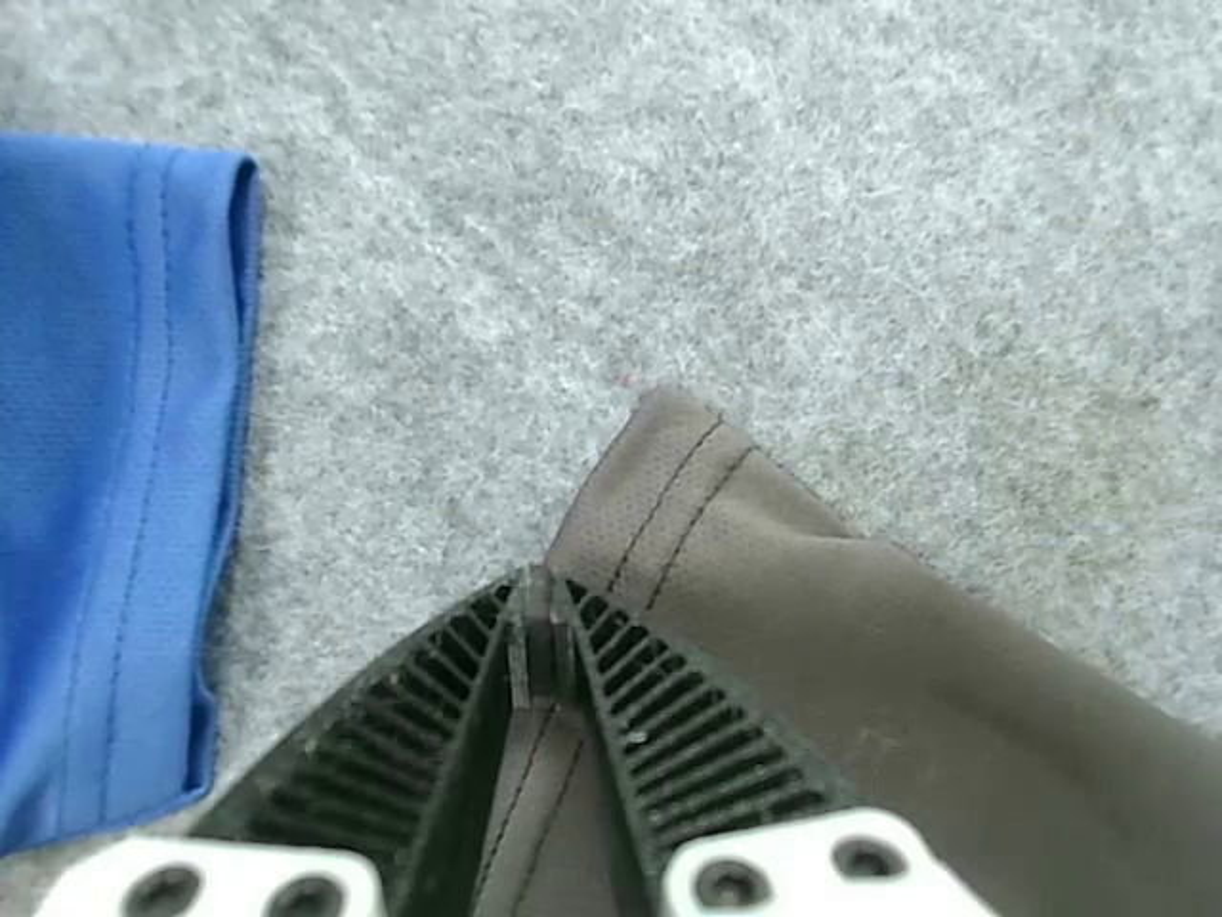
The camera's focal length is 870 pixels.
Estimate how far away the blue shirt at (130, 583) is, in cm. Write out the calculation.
Real size ≈ 10.3 cm
Edges: (130, 144), (130, 824)
Size in pixels = 824 − 144 = 680 px
Distance = focal length × real size / size in pixels = 870 × 10.3 / 680 = 13.2 cm
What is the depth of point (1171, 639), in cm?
15.2
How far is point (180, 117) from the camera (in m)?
0.14
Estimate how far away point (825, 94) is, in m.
0.15
